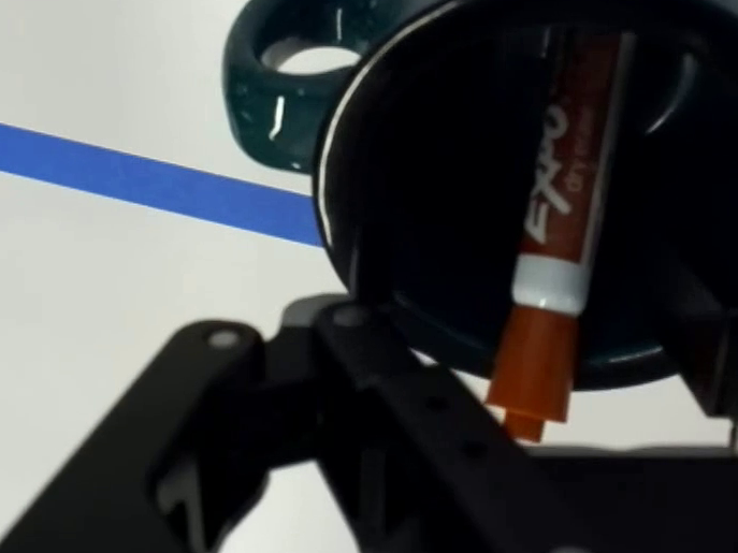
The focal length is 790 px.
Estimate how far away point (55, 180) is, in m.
0.31
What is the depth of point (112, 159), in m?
0.29
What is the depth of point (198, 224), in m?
0.30
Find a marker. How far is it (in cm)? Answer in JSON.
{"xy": [573, 170], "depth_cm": 17.6}
